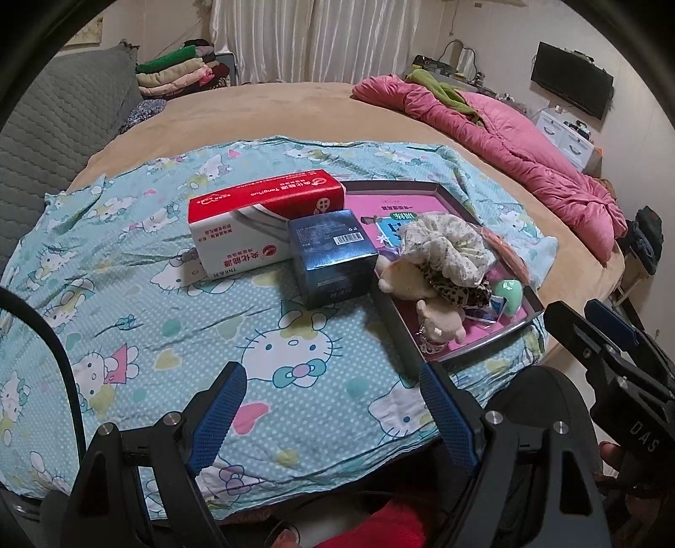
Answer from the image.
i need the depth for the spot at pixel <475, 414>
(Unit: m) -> Roughly 0.073 m
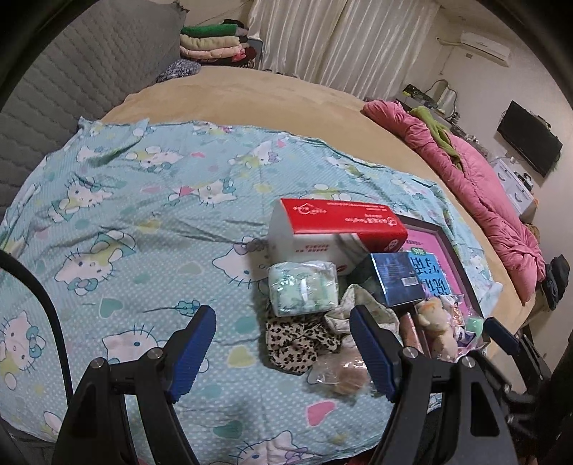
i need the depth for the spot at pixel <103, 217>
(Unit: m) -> Roughly 0.235 m
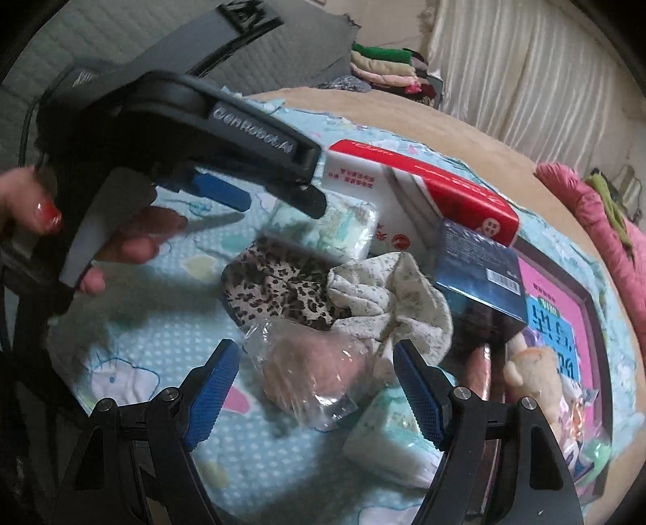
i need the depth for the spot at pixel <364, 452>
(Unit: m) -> Roughly 0.095 m
